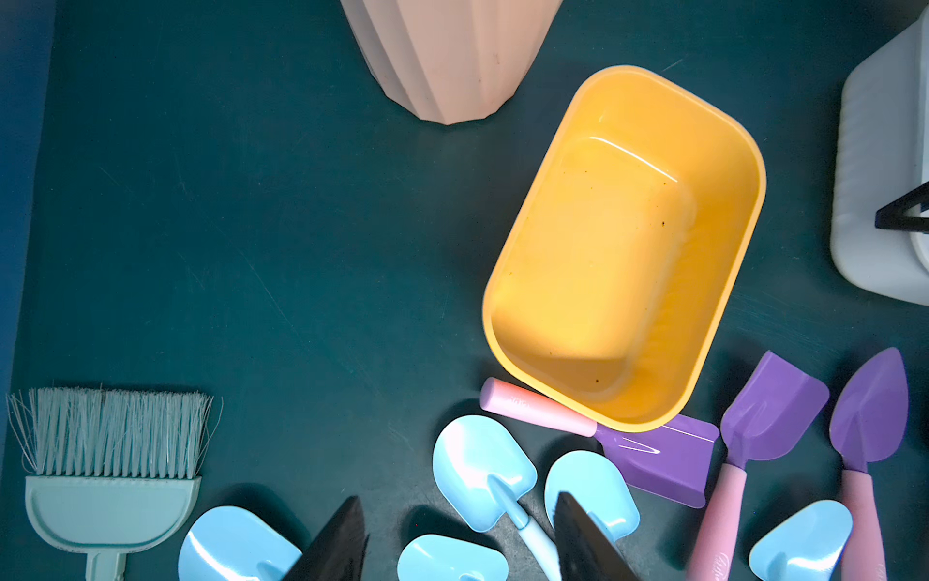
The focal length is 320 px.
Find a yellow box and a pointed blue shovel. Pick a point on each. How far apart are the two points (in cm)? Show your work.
Yellow box: pixel (607, 291), depth ≈ 29.5 cm
Pointed blue shovel: pixel (482, 466), depth ≈ 26.6 cm
Difference across the image ≈ 17.8 cm
Depth difference = 29.5 − 26.6 = 2.9 cm
Distance = √(difference across the image² + depth difference²) = √(17.8² + 2.9²) = 18.0 cm
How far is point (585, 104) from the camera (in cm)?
25.7
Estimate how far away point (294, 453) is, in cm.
26.7
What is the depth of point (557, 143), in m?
0.234
